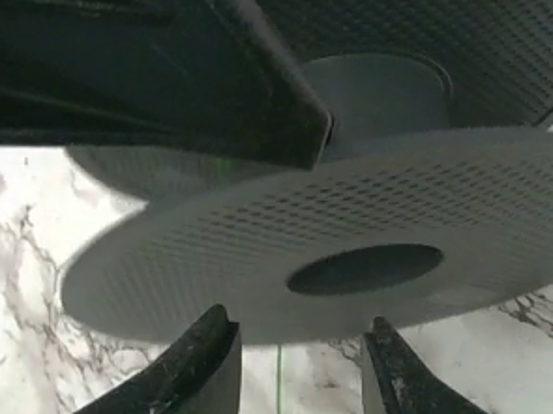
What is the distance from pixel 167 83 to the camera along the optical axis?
119 mm

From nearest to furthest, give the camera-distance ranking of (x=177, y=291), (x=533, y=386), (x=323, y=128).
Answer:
(x=323, y=128)
(x=177, y=291)
(x=533, y=386)

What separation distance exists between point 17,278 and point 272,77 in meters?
0.393

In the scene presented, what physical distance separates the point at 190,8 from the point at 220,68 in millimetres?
11

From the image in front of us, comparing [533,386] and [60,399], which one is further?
[60,399]

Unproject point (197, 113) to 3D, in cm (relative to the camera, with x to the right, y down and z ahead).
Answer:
(-1.3, -1.5, 12.2)

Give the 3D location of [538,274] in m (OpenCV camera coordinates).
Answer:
(0.089, 0.023, 0.242)

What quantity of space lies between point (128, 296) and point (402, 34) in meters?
0.105

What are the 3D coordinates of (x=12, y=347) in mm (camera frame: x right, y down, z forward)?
(-161, 86, 457)

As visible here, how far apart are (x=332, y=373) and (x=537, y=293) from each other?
0.344 ft

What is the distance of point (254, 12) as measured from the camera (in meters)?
0.115

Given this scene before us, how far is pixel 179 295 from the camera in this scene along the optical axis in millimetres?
213

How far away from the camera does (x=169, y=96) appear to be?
0.120 metres

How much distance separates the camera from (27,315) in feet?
1.505

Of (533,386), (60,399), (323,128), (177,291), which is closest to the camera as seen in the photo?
(323,128)

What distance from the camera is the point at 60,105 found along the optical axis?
120mm

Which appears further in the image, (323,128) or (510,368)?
(510,368)

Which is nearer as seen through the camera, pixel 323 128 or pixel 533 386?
pixel 323 128

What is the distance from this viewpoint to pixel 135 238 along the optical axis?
17.8 centimetres

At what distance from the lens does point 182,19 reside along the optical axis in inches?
4.38

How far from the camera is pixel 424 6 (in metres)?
0.168

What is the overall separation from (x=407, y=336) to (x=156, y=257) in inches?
7.34
